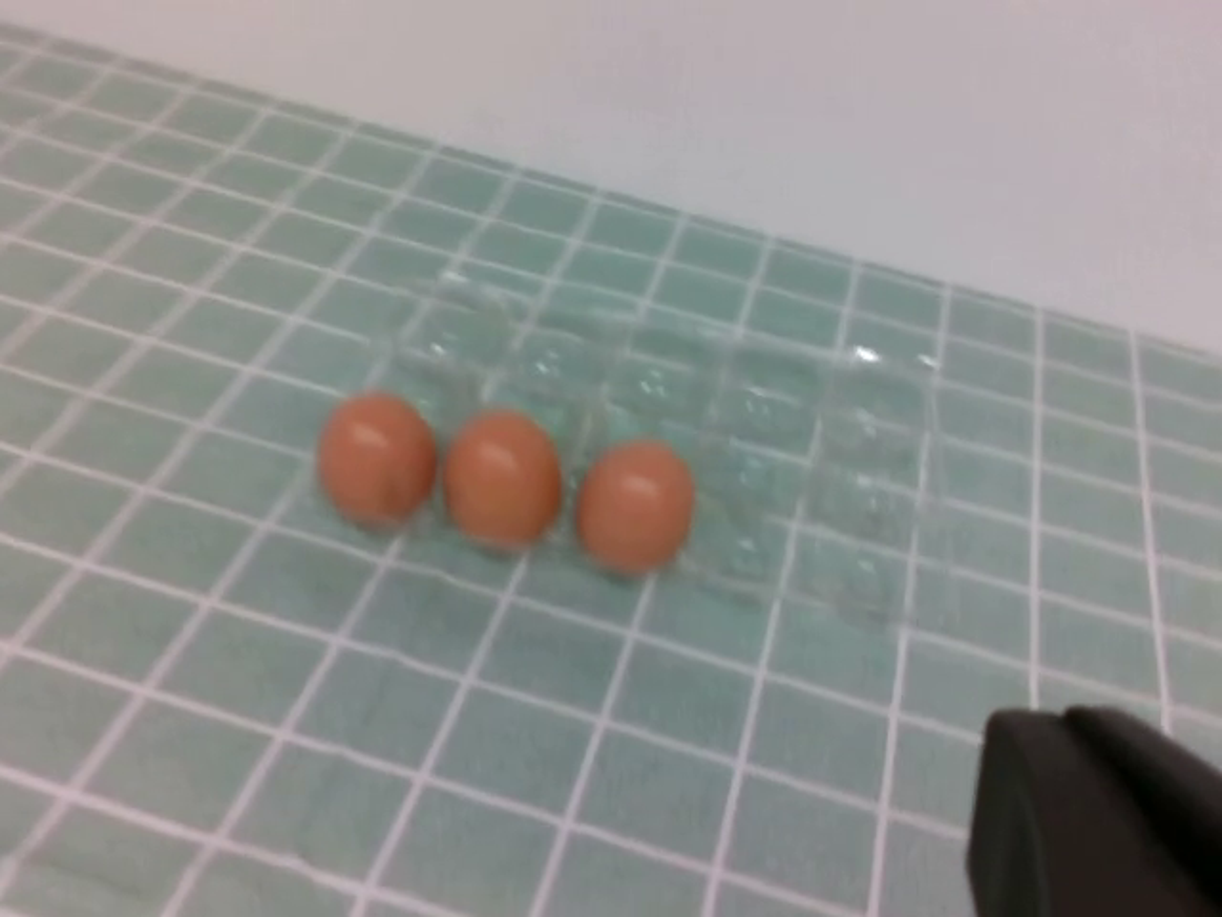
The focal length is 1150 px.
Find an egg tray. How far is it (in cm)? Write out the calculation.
Pixel: (808, 447)
Edges: (359, 380), (940, 500)
Apparent size = √((940 − 359)² + (500 − 380)²) = 593 px
Actual size ≈ 24.9 cm
Distance from the camera = focal length × actual size / apparent size = 1150 × 24.9 / 593 = 48.3 cm
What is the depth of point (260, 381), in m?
0.483
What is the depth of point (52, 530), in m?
0.413
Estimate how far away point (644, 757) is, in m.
0.377
